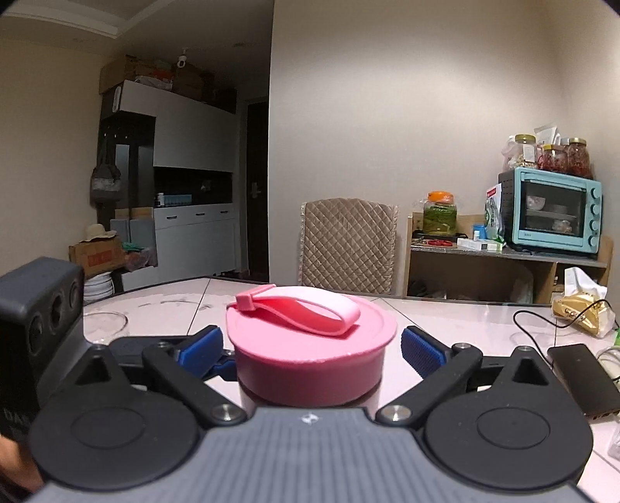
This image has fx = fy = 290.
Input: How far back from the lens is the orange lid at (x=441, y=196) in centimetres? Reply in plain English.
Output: Its depth is about 107.3cm.
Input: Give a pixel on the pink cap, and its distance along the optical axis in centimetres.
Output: (x=310, y=344), 11.1cm
